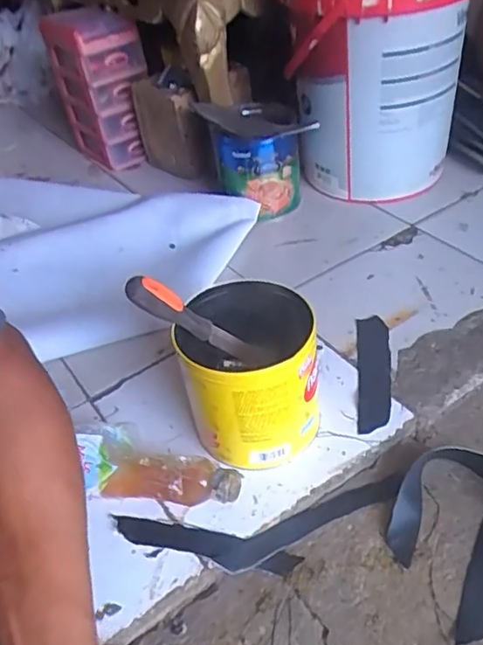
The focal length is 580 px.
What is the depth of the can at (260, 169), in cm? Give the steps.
Endpoints: (259, 104), (260, 219)
Physical span ≈ 20.6 cm
Span in pixels = √((260 − 259)² + (219 − 104)²) = 115 px
Distance from the camera = focal length × physical span / span in pixels = 580 × 20.6 / 115 = 103.9 cm
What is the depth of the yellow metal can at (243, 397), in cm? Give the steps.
Endpoints: (246, 280), (247, 470)
Physical span ≈ 21.4 cm
Span in pixels = √((247 − 246)² + (470 − 280)²) = 190 px
Distance from the camera = focal length × physical span / span in pixels = 580 × 21.4 / 190 = 65.3 cm
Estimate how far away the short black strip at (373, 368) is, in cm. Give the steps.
Endpoints: (372, 315), (374, 431)
Physical span ≈ 15.0 cm
Span in pixels = √((374 − 372)² + (431 − 315)²) = 116 px
Distance from the camera = focal length × physical span / span in pixels = 580 × 15.0 / 116 = 75.0 cm
